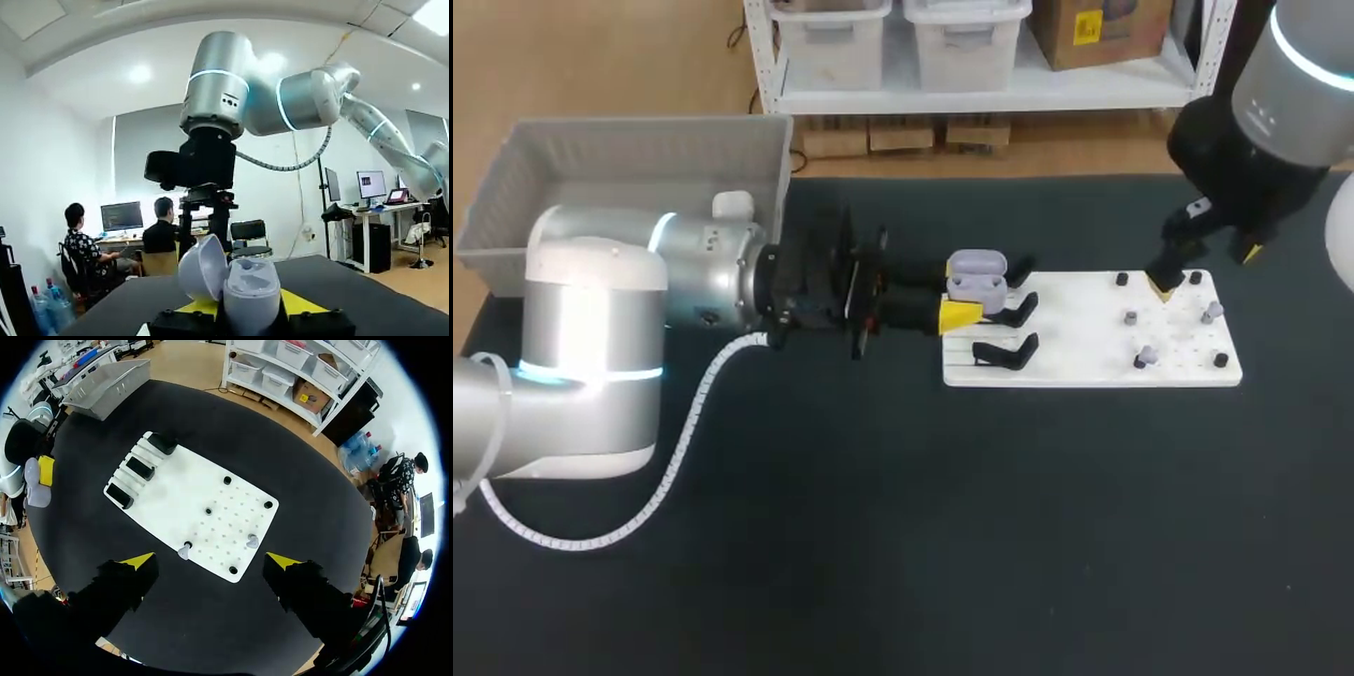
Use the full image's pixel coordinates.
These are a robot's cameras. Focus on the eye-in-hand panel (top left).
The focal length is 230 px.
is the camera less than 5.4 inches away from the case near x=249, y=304 Yes
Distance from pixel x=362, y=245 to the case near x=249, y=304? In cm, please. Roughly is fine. 270 centimeters
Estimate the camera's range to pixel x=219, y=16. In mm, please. 1620 millimeters
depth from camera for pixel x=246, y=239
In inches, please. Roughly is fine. 79 inches
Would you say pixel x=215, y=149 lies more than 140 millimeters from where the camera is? Yes
